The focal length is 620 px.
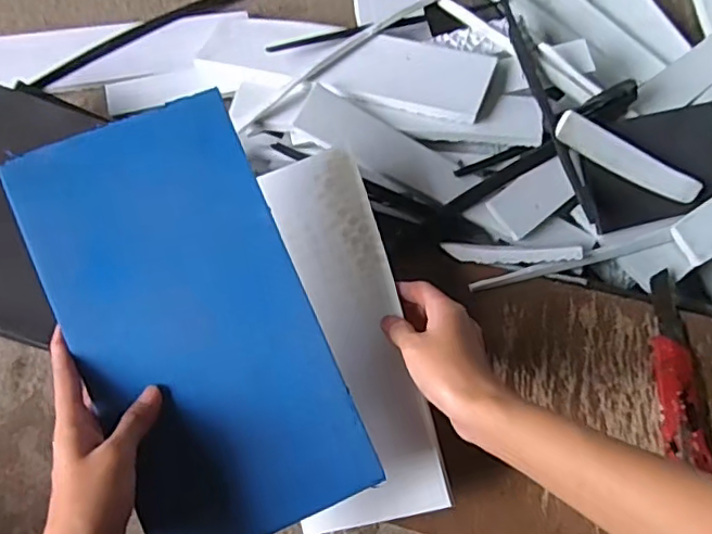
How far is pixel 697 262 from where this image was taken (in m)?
0.538

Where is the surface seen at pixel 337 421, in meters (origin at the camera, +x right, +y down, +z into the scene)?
(-0.013, 0.101, 0.397)

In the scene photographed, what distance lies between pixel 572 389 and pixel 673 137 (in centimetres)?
24.1

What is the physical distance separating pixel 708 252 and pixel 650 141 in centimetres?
10.9

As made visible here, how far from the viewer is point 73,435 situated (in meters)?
0.339

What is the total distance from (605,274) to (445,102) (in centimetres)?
21.3

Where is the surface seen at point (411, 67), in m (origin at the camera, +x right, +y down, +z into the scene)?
(0.051, -0.185, 0.591)

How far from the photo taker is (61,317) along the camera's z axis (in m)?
0.382

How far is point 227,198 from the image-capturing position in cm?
41.3

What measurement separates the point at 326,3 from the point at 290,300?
40.2 centimetres

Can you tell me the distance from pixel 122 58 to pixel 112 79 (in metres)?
0.028

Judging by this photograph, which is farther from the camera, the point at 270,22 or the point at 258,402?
the point at 270,22

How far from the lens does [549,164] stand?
549 mm

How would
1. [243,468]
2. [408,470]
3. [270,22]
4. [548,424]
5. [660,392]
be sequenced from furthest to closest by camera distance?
[270,22], [660,392], [408,470], [243,468], [548,424]

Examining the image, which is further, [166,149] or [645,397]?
[645,397]

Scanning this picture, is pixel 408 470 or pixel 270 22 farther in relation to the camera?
pixel 270 22

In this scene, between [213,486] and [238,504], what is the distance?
0.76 inches

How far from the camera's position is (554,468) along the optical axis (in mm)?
336

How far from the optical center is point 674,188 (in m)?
0.536

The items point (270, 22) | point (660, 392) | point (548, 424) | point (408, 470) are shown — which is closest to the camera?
point (548, 424)

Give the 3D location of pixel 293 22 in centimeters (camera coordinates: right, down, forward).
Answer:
(-6.5, -24.9, 64.6)

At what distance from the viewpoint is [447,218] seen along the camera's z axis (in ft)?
1.802

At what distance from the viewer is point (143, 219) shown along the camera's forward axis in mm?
403
